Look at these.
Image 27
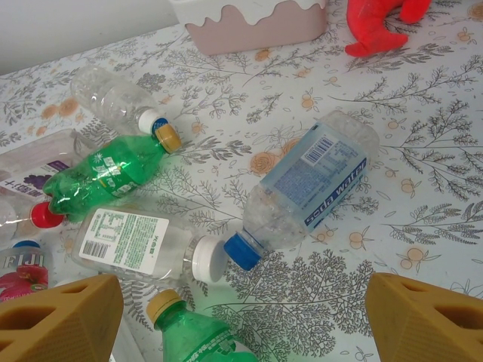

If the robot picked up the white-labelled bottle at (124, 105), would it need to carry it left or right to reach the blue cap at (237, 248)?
right
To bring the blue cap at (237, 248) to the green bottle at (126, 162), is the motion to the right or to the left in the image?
left
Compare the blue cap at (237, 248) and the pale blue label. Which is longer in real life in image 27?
pale blue label
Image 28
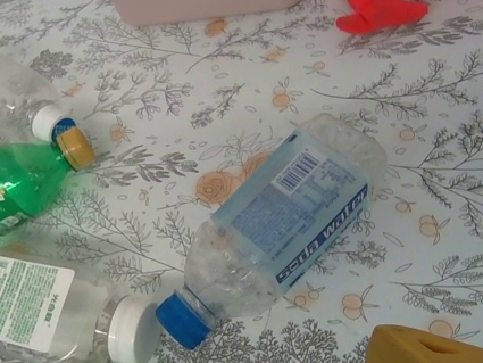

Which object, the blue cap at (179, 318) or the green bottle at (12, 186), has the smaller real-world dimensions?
blue cap
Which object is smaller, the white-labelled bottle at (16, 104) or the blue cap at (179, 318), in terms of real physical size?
blue cap
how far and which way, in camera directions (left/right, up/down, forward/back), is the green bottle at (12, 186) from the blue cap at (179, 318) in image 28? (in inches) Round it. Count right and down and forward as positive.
-5, -3, 3
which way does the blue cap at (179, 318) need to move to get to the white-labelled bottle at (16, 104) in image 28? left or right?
left
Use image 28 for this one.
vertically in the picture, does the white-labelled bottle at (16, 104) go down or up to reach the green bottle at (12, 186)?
down
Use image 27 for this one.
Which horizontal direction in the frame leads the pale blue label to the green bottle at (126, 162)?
left
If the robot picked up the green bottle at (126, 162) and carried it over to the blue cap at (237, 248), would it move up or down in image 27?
down
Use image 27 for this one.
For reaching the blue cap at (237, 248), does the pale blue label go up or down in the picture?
down
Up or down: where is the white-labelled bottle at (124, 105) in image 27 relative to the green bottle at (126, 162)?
up
